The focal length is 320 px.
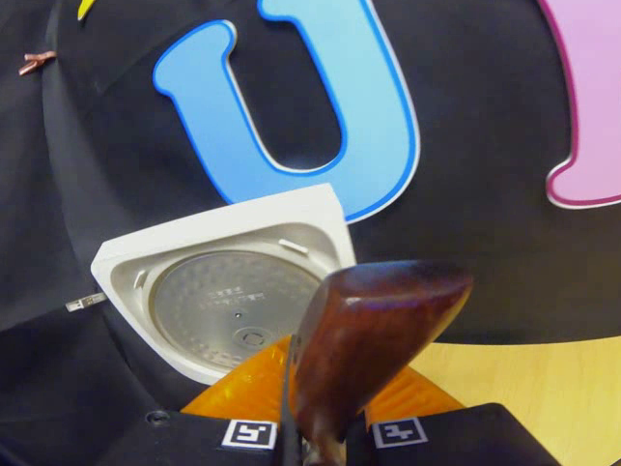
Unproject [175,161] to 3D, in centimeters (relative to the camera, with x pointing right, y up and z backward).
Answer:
(-17.0, 9.8, -35.4)

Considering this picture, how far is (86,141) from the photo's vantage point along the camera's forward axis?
0.38 metres

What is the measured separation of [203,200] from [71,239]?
1.138ft

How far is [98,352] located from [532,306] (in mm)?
925

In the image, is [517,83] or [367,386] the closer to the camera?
[367,386]

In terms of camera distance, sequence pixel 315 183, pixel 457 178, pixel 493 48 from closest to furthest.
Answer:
pixel 493 48
pixel 457 178
pixel 315 183

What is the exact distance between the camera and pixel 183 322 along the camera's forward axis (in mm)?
272

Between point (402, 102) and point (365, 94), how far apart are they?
0.03 metres

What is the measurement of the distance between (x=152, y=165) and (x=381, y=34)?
32.5cm

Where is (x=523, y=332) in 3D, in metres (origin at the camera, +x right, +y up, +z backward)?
(0.303, -0.169, -0.349)

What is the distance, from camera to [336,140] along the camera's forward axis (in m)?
0.28

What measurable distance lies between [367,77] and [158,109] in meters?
0.25

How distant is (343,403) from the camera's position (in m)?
0.07

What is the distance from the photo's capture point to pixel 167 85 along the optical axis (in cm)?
29.9

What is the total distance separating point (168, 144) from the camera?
1.126 ft

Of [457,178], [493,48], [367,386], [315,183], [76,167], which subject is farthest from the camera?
[76,167]

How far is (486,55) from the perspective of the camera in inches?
6.90

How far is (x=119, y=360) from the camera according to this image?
2.089 ft

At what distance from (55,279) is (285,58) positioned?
72.0 centimetres

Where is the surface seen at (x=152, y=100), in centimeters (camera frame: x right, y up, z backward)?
(-19.7, 18.0, -31.4)

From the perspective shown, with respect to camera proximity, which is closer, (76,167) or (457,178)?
(457,178)

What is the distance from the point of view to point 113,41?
0.904 feet
